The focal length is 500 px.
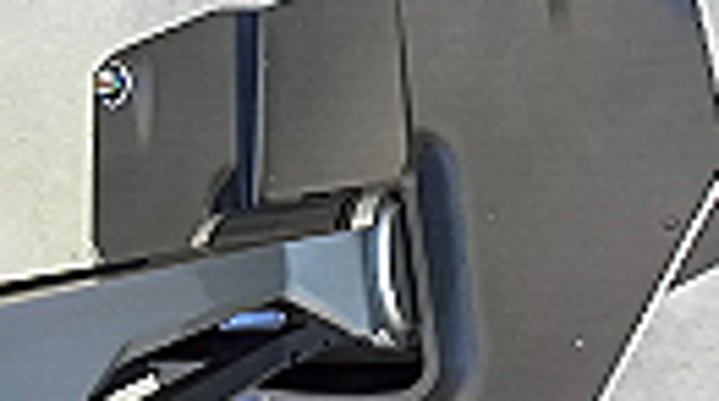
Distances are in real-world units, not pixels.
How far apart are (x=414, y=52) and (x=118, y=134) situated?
37.9cm

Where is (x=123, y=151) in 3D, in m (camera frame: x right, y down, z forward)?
(-0.283, -0.060, 0.592)

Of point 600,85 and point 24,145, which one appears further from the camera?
point 24,145

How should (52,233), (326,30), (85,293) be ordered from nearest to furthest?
(85,293)
(326,30)
(52,233)

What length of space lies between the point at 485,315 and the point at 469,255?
0.05 m

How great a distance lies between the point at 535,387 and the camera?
1.216 ft

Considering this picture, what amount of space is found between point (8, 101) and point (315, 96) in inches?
36.11

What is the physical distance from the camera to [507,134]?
40.1 centimetres

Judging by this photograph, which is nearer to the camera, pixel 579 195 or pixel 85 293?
pixel 85 293

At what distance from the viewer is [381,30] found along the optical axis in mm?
502

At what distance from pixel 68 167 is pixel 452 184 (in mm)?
908

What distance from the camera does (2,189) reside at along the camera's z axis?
3.599ft

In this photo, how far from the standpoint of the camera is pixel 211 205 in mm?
522

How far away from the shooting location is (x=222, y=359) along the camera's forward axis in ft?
0.83

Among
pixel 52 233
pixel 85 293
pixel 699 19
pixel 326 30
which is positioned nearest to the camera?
pixel 85 293

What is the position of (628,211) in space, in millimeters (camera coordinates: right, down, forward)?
(196, 8, 364)

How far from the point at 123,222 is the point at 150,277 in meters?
0.44

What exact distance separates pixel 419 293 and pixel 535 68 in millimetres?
203

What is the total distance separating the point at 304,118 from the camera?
0.53 meters

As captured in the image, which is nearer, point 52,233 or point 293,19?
point 293,19

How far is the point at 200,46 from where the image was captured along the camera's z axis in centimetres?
55.9

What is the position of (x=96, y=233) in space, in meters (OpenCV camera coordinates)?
(-0.321, 0.040, 0.602)

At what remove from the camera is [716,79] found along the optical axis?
0.35 m
